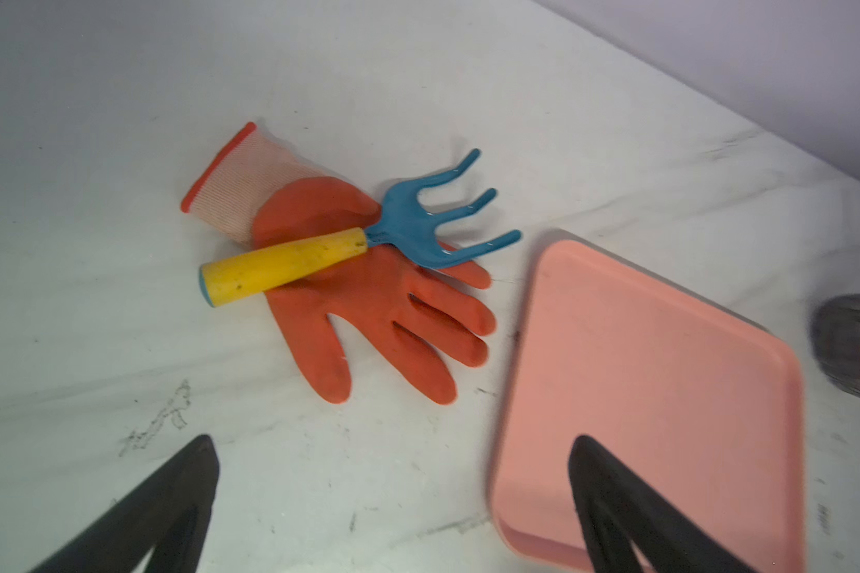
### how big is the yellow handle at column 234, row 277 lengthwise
99 millimeters

